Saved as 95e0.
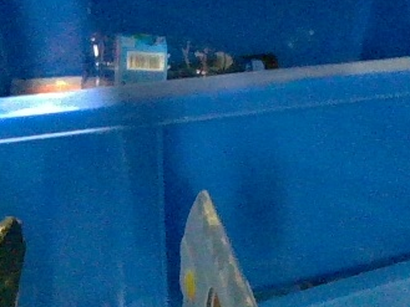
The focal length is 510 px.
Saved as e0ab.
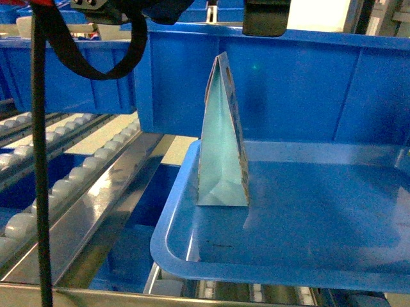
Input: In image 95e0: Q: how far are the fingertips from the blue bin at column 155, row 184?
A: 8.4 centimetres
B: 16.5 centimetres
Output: B
